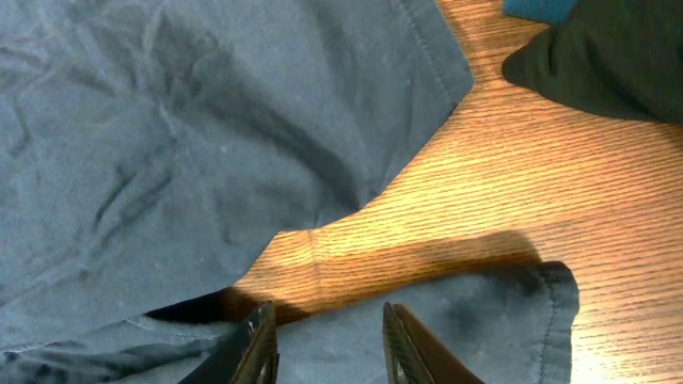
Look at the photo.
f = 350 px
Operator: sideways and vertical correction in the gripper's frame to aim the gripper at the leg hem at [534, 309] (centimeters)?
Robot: right by 9.1 cm, down by 4.6 cm
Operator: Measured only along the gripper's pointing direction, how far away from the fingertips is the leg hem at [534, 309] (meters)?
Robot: 0.051 m
